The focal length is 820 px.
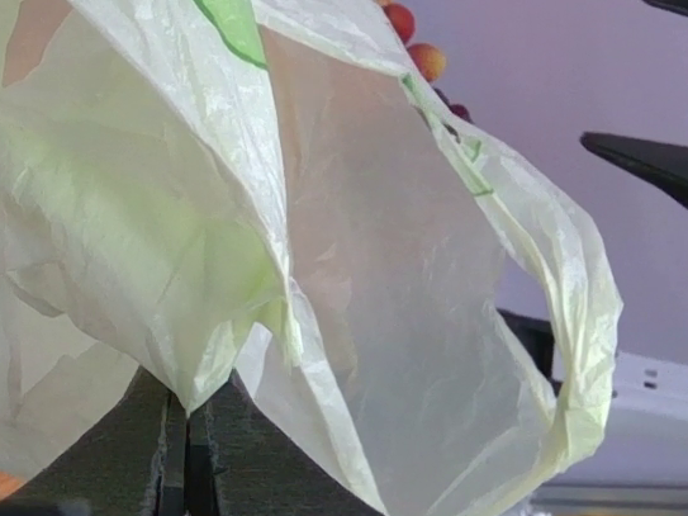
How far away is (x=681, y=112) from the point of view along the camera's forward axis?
84.5 centimetres

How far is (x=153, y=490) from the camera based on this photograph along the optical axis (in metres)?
0.081

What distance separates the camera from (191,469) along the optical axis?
0.092m

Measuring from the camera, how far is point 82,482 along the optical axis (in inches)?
3.21

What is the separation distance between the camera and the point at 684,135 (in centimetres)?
84.8

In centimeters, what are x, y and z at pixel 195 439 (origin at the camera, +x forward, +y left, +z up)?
(9.8, 1.8, -2.2)

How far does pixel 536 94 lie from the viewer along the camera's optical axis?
2.925ft

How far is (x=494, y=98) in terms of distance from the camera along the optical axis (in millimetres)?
908

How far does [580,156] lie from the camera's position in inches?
34.94

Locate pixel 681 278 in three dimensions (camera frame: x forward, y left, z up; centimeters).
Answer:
(88.5, -32.6, -2.0)

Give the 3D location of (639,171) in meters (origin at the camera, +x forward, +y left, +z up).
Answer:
(0.443, -0.144, 0.043)

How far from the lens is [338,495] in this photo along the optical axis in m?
0.085
